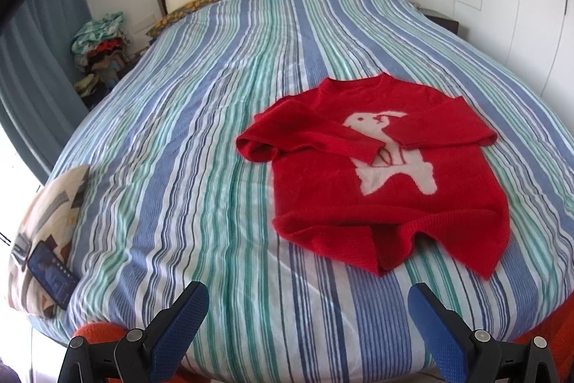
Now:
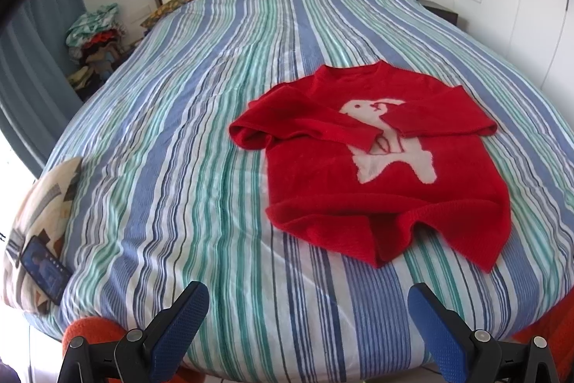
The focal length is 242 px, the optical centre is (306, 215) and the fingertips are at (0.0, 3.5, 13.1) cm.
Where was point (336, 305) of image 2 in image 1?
[339, 312]
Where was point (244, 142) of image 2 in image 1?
[251, 155]
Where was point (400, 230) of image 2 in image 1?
[402, 240]
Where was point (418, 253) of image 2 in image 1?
[419, 262]
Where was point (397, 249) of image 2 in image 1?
[398, 259]
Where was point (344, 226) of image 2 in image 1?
[347, 237]
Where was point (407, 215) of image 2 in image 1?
[408, 225]
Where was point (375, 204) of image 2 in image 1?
[377, 215]
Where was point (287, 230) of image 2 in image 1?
[293, 241]
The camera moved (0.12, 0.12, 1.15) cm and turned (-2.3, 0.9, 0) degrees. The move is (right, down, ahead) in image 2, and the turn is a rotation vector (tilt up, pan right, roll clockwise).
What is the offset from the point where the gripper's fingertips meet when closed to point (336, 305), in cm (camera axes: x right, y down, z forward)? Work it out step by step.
Same point in image 1: (339, 312)
Lens distortion: small
Corrected for the turn = (339, 312) rotated by (2.3, -0.9, 0) degrees = (335, 301)
Parallax in y = 301 − 305 = -4 px, too small to triangulate
Estimated depth ≈ 21.8 cm
Right of the camera ≈ 2.8 cm
Down from the camera ≈ 8.6 cm
Offset = (right, down, depth) − fingertips = (2.8, 8.6, 21.8) − (0.0, 3.5, 13.1) = (2.8, 5.1, 8.7) cm
If I closed now, would that point be between the fingertips? no
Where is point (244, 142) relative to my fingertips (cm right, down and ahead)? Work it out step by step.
Same point in image 1: (251, 155)
Lens distortion: small
Corrected for the turn = (251, 155) rotated by (2.3, -0.9, 0) degrees = (246, 144)
Parallax in x = 246 − 244 = 2 px, too small to triangulate
Estimated depth ≈ 33.8 cm
Right of the camera ≈ -9.1 cm
Down from the camera ≈ -10.7 cm
Offset = (right, down, depth) − fingertips = (-9.1, -10.7, 33.8) − (0.0, 3.5, 13.1) = (-9.1, -14.2, 20.7) cm
If I closed now, would that point be between the fingertips? no
